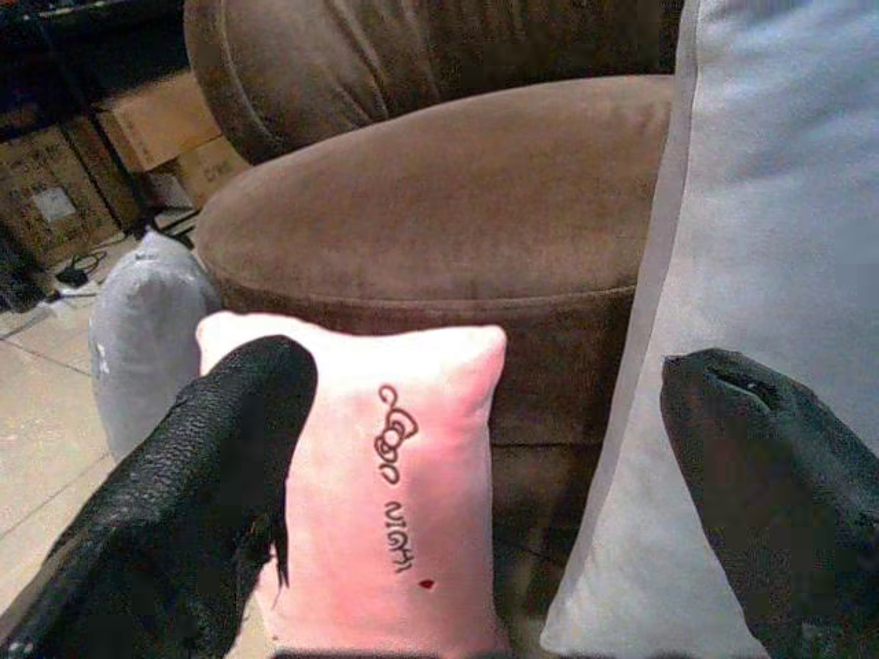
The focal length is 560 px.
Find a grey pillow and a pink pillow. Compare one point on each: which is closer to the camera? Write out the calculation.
Grey pillow: pixel (157, 294), depth ≈ 52.8 cm
Pink pillow: pixel (389, 481), depth ≈ 35.9 cm
Compare the depths: 35.9 < 52.8
Closer to the camera: pink pillow
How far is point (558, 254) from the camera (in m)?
0.375
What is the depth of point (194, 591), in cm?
6.3
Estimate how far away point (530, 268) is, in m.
0.378
